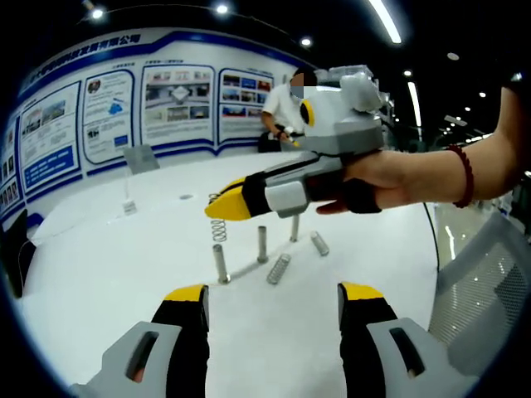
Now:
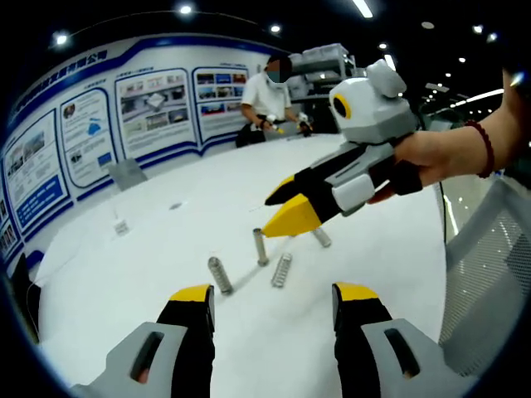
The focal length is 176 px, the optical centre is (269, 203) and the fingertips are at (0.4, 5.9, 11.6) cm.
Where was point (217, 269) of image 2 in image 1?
[219, 255]
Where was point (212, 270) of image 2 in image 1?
[215, 255]
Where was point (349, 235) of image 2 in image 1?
[346, 248]
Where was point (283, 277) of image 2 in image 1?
[279, 275]
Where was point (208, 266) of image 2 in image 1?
[212, 250]
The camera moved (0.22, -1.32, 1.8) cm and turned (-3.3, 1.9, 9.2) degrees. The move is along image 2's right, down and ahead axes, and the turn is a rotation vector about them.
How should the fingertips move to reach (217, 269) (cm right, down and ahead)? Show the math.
In image 1: (219, 255)
Lens distortion: too large to triangulate
Depth by eye ≈ 17.4 cm
Right of the camera ≈ -5.6 cm
Down from the camera ≈ 7.2 cm
From the fingertips = (right, down, depth) - fingertips = (-5.6, 7.2, 17.4) - (0.4, 5.9, 11.6) = (-6.0, 1.3, 5.8) cm
If I closed now, would that point be between the fingertips? no
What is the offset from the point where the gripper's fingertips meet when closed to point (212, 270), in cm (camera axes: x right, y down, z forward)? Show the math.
In image 1: (215, 255)
Lens distortion: too large to triangulate
Depth by eye ≈ 17.2 cm
Right of the camera ≈ -6.1 cm
Down from the camera ≈ 7.2 cm
From the fingertips = (right, down, depth) - fingertips = (-6.1, 7.2, 17.2) - (0.4, 5.9, 11.6) = (-6.5, 1.3, 5.6) cm
If I closed now, would that point be between the fingertips? no
